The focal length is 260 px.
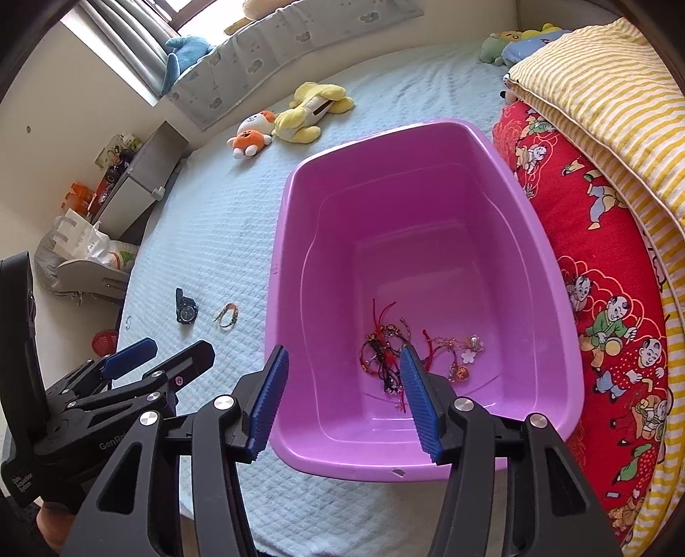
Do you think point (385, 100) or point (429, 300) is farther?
point (385, 100)

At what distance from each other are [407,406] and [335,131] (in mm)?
679

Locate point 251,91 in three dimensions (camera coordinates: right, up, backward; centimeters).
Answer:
(-41.3, 89.3, -85.8)

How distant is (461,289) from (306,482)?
381 millimetres

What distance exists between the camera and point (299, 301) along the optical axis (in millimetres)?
279

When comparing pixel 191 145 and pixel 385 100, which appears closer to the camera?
pixel 385 100

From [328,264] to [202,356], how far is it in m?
0.24

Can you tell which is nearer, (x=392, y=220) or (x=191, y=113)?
(x=392, y=220)

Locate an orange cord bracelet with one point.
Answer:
(227, 316)

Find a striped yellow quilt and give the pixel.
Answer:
(600, 86)

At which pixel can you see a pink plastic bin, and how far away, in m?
[291, 240], 0.286 m

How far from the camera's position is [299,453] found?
0.18m

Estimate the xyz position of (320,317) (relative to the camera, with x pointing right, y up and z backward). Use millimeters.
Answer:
(-28, -29, -311)

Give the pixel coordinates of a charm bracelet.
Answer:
[463, 351]

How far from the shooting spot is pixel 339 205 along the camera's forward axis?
0.38 metres

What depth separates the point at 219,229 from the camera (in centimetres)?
65.8

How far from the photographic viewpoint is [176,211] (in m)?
0.86

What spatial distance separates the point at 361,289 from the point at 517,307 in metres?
0.25

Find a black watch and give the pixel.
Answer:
(185, 309)

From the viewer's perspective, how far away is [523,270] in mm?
205

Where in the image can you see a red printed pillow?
[600,300]

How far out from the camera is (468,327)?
33.5cm

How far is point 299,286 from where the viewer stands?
0.930ft
